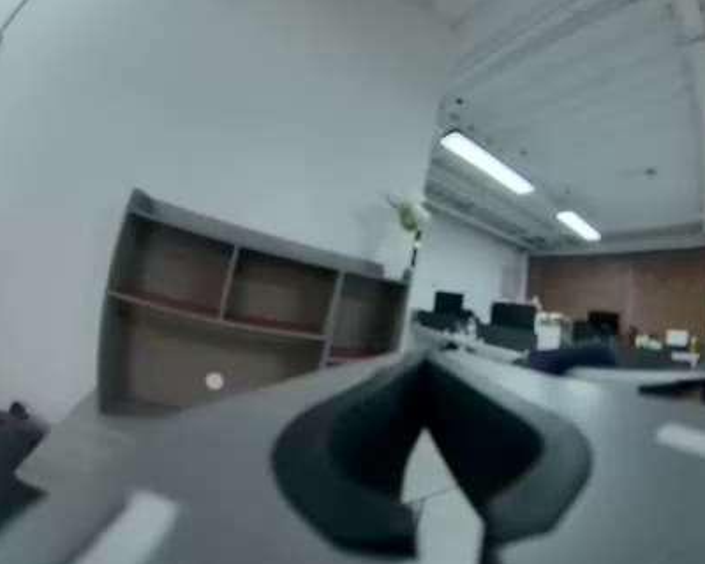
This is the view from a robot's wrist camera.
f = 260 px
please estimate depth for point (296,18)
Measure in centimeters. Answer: about 75.1 centimeters
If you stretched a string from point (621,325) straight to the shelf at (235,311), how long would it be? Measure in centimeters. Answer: about 537.5 centimeters
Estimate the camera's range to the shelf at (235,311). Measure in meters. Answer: about 0.823 meters
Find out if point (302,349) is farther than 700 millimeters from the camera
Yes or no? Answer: yes
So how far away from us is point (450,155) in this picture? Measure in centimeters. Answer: about 258.9 centimeters
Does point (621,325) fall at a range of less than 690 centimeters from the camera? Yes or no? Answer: yes
